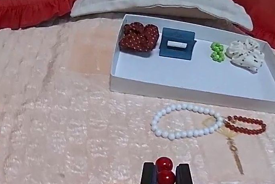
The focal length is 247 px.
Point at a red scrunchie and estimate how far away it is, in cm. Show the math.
Location: (138, 35)
Edge pixels: (122, 35), (157, 41)
Size in the image = sqrt((157 - 122)^2 + (41 - 35)^2) = 36 px
Real size: about 6.7 cm
Depth = focal length * real size / size in the image = 247 * 6.7 / 36 = 46.0 cm
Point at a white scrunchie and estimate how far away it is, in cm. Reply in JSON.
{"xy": [246, 54], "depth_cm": 49.0}
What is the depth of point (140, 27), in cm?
46.8
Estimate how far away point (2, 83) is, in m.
0.345
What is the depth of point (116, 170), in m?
0.291
